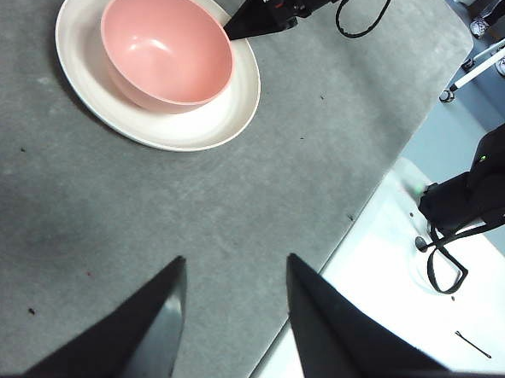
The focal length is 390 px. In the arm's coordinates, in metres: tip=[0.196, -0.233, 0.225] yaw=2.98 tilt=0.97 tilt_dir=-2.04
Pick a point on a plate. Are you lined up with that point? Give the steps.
Plate: at (215, 122)
Going straight down, the gripper lands at: (125, 348)
Gap right in the picture ≈ 0.056 m
Gap up in the picture ≈ 0.215 m
Picture right, in the arm's axes = (cos(yaw), sin(yaw)) = (cos(2.98), sin(2.98)) = (-0.987, 0.161)
Picture up, in the arm's axes = (-sin(yaw), cos(yaw)) = (-0.161, -0.987)
Move = gap right × picture right + gap up × picture up = 0.056 × (-0.987, 0.161) + 0.215 × (-0.161, -0.987) = (-0.090, -0.203) m
Target = tip + move = (0.196, -0.233) + (-0.090, -0.203) = (0.106, -0.436) m
Distance to move = √((-0.090)² + (-0.203)²) = 0.222 m
Lined up (within 0.02 m)? 0.222 ≥ 0.02, so no
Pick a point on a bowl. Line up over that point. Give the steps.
Bowl: at (167, 45)
Going straight down, the gripper lands at: (125, 348)
Gap right in the picture ≈ -0.004 m
Gap up in the picture ≈ 0.290 m
Picture right, in the arm's axes = (cos(yaw), sin(yaw)) = (cos(2.98), sin(2.98)) = (-0.987, 0.161)
Picture up, in the arm's axes = (-sin(yaw), cos(yaw)) = (-0.161, -0.987)
Move = gap right × picture right + gap up × picture up = -0.004 × (-0.987, 0.161) + 0.290 × (-0.161, -0.987) = (-0.043, -0.287) m
Target = tip + move = (0.196, -0.233) + (-0.043, -0.287) = (0.153, -0.520) m
Distance to move = √((-0.043)² + (-0.287)²) = 0.290 m
Lined up before moving (within 0.02 m)? 0.290 ≥ 0.02, so no
